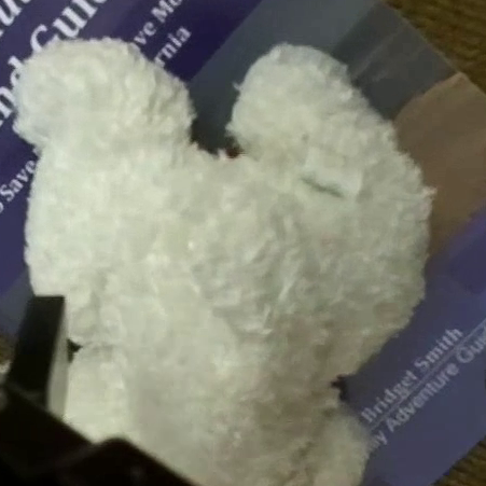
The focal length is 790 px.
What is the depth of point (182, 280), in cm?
18.5
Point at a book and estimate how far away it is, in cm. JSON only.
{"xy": [262, 5], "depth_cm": 23.5}
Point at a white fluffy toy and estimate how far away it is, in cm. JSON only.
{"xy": [219, 264], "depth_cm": 18.3}
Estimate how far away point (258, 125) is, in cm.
20.4
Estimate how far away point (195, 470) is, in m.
0.204
